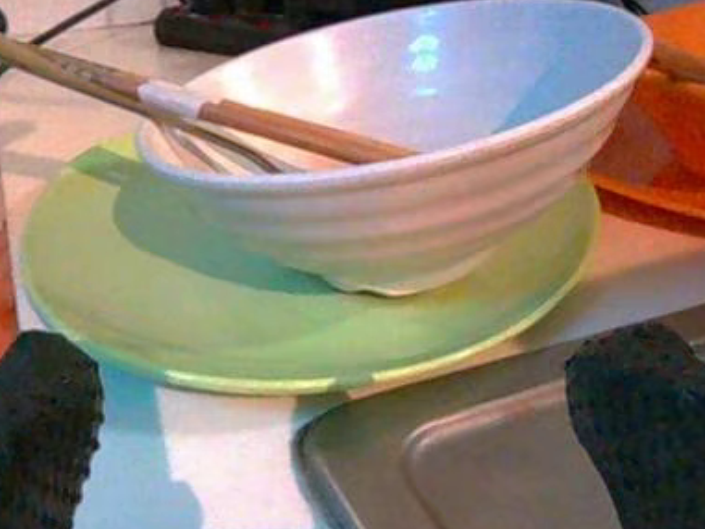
Query: Tell me how far into the scene the bowl at [420, 126] sits, measured from the camera.
Result: About 11 in
Query: camera to the surface at [121, 178] distance pls
Result: About 13 in
Query: Report the depth value at the surface at [311, 339].
Result: About 9 in
Query: Next: the surface at [265, 420] or the surface at [696, 387], which is closer to the camera?
Result: The surface at [696, 387]
Query: Which is farther from the spot the photo was taken from, the surface at [171, 374] or the surface at [371, 280]?
Result: The surface at [371, 280]
Query: At what distance from the camera does the surface at [256, 359] appear?
Result: About 8 in
